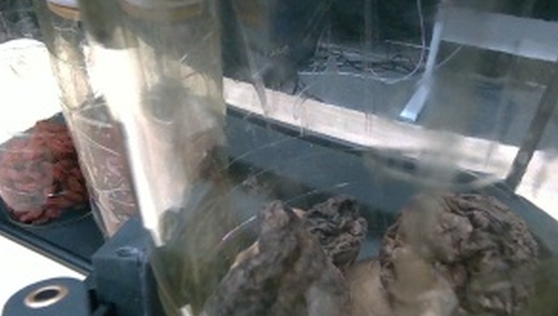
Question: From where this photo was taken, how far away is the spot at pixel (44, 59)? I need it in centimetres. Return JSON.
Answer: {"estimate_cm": 22.3}

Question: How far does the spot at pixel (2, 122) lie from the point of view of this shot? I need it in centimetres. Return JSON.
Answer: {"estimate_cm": 22.9}

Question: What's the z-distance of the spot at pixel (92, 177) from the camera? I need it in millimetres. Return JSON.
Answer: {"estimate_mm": 197}

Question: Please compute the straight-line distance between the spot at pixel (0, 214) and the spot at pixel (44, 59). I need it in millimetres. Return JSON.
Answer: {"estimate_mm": 117}

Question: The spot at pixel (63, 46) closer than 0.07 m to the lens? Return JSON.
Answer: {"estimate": false}

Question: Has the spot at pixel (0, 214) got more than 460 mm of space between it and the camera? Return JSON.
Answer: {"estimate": false}

